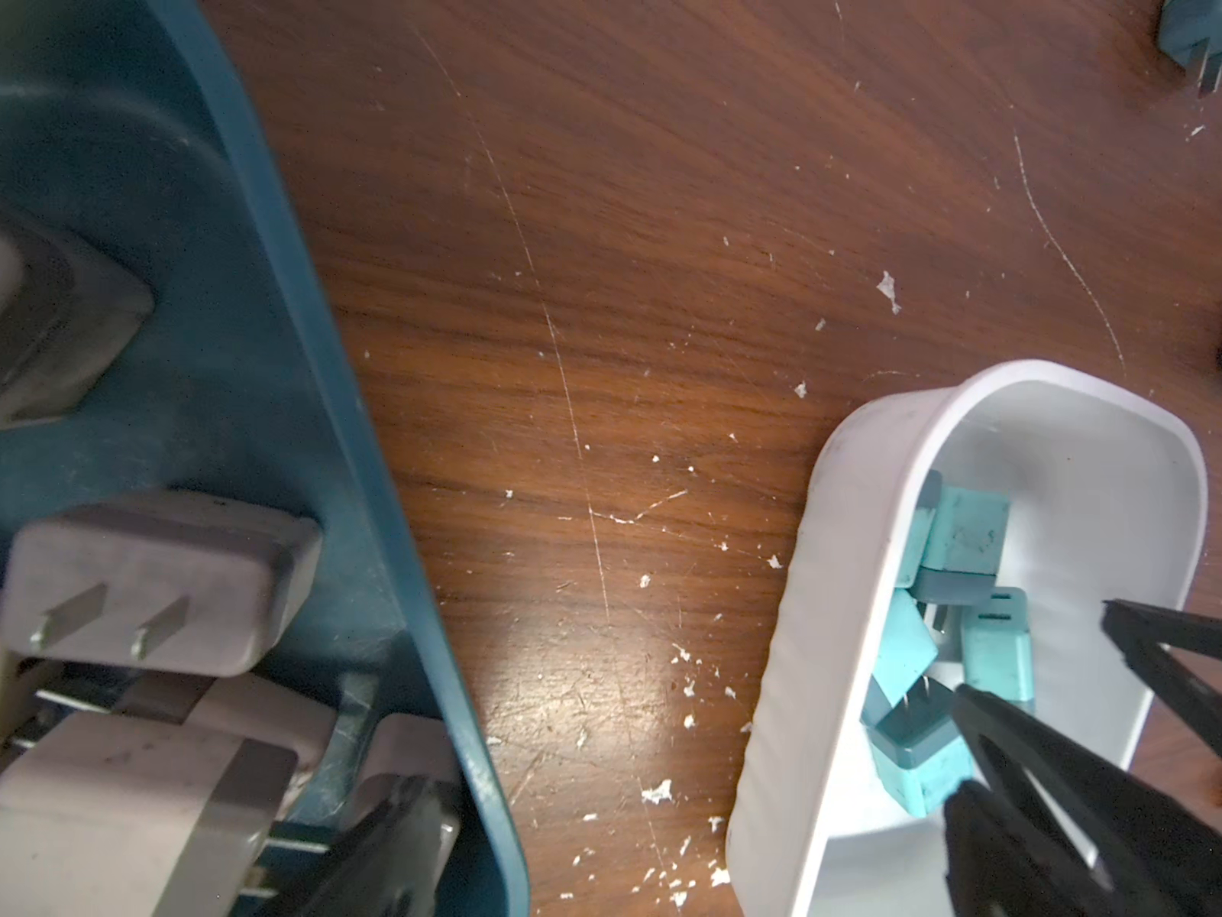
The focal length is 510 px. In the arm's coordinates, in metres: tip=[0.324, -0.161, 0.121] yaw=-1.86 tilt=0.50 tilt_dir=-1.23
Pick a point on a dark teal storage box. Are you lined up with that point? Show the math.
Dark teal storage box: at (106, 128)
Where the gripper would land: (572, 576)
Gap right in the image ≈ -0.102 m
Gap up in the image ≈ 0.119 m
Image right, in the arm's axes = (cos(yaw), sin(yaw)) = (cos(-1.86), sin(-1.86)) = (-0.285, -0.958)
Image up, in the arm's axes = (-sin(yaw), cos(yaw)) = (0.958, -0.285)
Move = gap right × image right + gap up × image up = -0.102 × (-0.285, -0.958) + 0.119 × (0.958, -0.285) = (0.143, 0.064) m
Target = tip + move = (0.324, -0.161) + (0.143, 0.064) = (0.467, -0.097) m
Length of the move = √(0.143² + 0.064²) = 0.157 m
Lined up (within 0.02 m)? 0.157 ≥ 0.02, so no
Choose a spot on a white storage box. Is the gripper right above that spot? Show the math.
White storage box: at (1094, 463)
Where the gripper would land: (572, 576)
Gap right in the image ≈ 0.218 m
Gap up in the image ≈ 0.029 m
Image right, in the arm's axes = (cos(yaw), sin(yaw)) = (cos(-1.86), sin(-1.86)) = (-0.285, -0.958)
Image up, in the arm's axes = (-sin(yaw), cos(yaw)) = (0.958, -0.285)
Move = gap right × image right + gap up × image up = 0.218 × (-0.285, -0.958) + 0.029 × (0.958, -0.285) = (-0.034, -0.217) m
Target = tip + move = (0.324, -0.161) + (-0.034, -0.217) = (0.290, -0.378) m
Length of the move = √((-0.034)² + (-0.217)²) = 0.220 m
Lined up (within 0.02 m)? 0.220 ≥ 0.02, so no
